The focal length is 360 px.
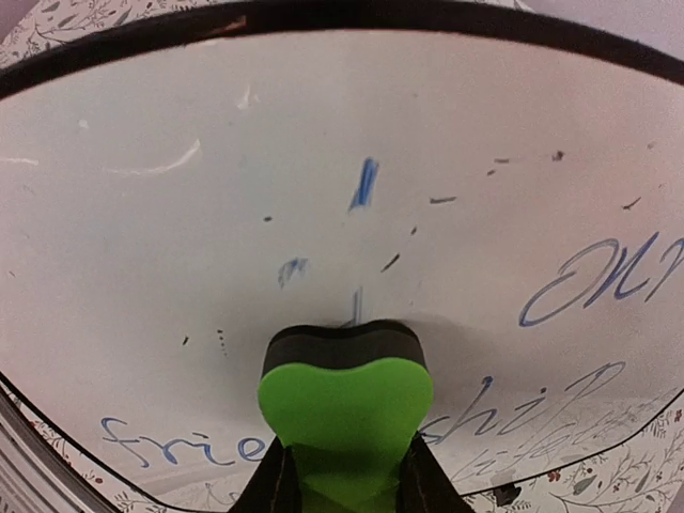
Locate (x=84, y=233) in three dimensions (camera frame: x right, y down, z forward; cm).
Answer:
(-5.5, -0.4, 6.4)

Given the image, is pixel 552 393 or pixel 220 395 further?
pixel 552 393

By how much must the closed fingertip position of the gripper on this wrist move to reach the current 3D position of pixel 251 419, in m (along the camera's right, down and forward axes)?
(-0.034, 0.005, 0.023)

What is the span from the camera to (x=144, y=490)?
18.0cm

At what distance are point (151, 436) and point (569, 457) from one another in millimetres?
295

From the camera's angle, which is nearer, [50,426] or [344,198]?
[344,198]

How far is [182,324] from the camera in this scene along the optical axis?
0.084 m

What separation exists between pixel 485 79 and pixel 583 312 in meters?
0.082

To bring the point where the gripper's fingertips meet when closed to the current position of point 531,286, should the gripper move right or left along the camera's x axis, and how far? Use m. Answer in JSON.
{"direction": "right", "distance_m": 0.047}

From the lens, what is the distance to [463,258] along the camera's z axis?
0.077m

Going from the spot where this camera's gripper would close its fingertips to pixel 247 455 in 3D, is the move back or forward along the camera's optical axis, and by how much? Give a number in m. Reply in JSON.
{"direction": "forward", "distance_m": 0.045}

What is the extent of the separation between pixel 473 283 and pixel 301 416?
5.0cm

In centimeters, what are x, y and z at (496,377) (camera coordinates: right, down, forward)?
(5.2, 4.2, 11.2)

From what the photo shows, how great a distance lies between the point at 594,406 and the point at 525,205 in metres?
0.160

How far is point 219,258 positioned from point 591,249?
90mm

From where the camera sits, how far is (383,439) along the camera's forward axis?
0.076 metres

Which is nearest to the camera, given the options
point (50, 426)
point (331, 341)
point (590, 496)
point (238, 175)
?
point (238, 175)

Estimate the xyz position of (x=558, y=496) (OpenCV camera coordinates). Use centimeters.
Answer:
(21.0, 23.7, 25.9)

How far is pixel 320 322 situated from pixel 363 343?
0.043ft

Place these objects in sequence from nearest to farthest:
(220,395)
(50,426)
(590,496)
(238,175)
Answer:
(238,175) < (220,395) < (50,426) < (590,496)

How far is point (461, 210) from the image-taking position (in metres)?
0.069

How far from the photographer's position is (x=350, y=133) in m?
0.058

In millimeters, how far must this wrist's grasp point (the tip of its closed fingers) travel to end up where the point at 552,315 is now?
69

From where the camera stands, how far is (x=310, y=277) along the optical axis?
77mm

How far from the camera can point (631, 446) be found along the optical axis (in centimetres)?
27.1

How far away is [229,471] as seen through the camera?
0.152 m

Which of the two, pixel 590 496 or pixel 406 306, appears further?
pixel 590 496
